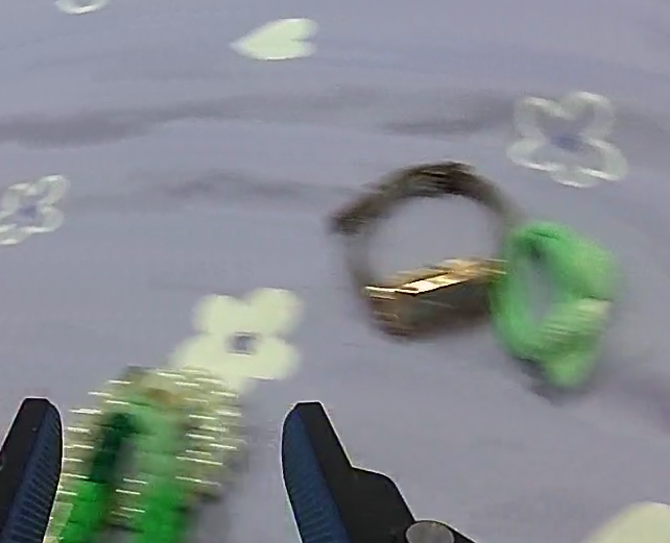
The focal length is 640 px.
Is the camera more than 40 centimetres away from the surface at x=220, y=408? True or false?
False.
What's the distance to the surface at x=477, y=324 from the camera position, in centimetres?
Approximately 20.3 centimetres.
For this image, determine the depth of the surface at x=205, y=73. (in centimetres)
Approximately 29.0 centimetres.
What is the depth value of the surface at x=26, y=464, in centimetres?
Approximately 8.8 centimetres.
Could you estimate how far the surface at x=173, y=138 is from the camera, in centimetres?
Approximately 27.6 centimetres.
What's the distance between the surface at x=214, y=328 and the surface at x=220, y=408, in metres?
Approximately 0.036 metres.
